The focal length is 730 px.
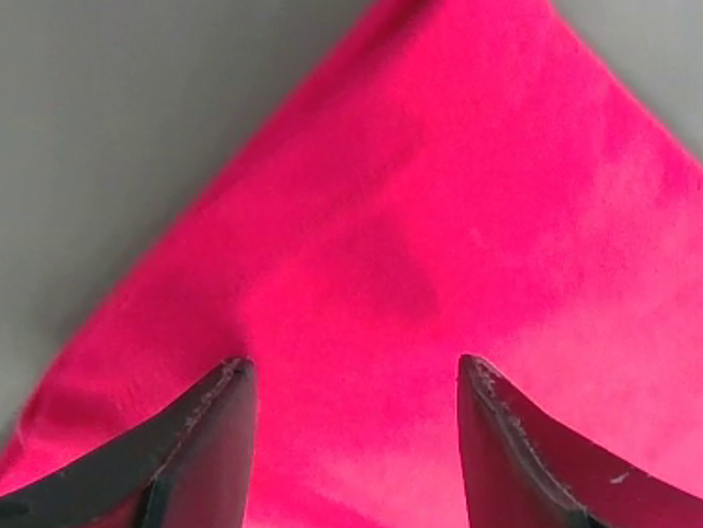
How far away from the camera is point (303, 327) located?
148 mm

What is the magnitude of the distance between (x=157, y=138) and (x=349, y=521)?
103 millimetres

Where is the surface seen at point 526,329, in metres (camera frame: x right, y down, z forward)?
(0.039, 0.015, 0.164)

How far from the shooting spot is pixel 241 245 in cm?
13.6

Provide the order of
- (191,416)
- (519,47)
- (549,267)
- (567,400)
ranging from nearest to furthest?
(191,416) → (519,47) → (549,267) → (567,400)

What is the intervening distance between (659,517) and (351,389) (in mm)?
94

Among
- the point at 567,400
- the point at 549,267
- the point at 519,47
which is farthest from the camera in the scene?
the point at 567,400

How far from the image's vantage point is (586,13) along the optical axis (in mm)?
142

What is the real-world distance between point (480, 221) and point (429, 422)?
0.052m

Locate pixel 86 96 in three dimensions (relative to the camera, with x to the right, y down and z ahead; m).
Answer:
(-0.045, -0.028, 0.124)

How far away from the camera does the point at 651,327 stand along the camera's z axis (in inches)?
6.75

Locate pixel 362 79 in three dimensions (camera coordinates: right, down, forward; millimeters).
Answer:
(2, -32, 127)

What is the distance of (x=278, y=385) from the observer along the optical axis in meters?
0.154

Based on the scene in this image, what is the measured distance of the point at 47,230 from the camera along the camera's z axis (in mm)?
131

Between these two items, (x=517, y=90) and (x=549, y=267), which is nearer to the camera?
(x=517, y=90)

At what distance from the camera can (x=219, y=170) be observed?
0.135 m

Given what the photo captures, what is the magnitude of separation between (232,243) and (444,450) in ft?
0.254

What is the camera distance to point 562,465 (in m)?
0.089

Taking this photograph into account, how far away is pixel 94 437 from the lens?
0.145 metres

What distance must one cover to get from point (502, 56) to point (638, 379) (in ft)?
0.310

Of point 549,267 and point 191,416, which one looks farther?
point 549,267

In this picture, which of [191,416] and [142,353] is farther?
[142,353]
